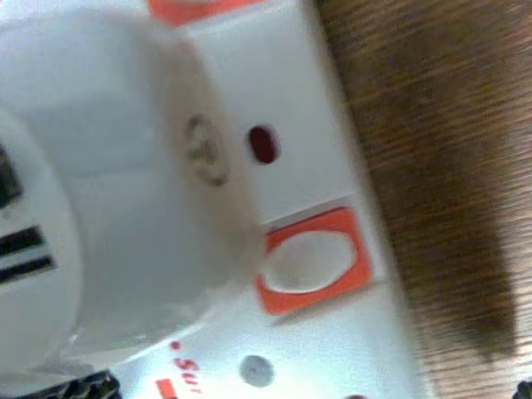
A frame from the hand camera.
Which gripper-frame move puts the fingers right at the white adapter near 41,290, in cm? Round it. It needs 3 cm to the left, 4 cm up and 3 cm back.
